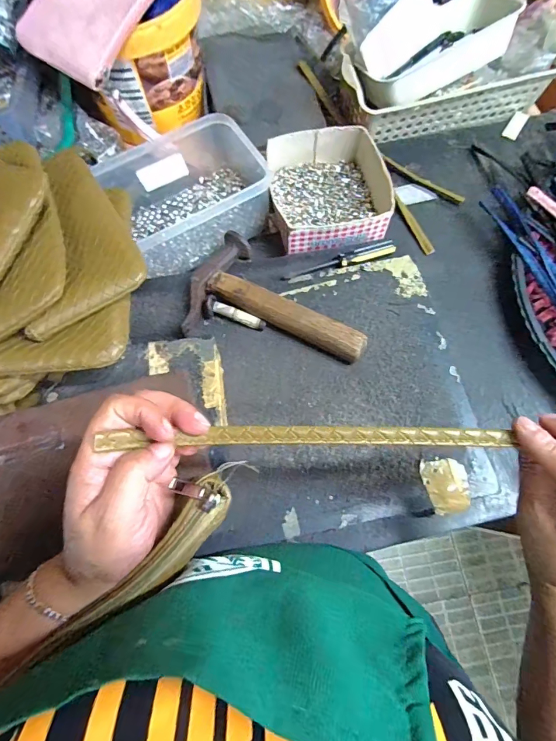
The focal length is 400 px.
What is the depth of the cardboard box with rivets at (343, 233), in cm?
48.3
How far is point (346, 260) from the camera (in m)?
0.448
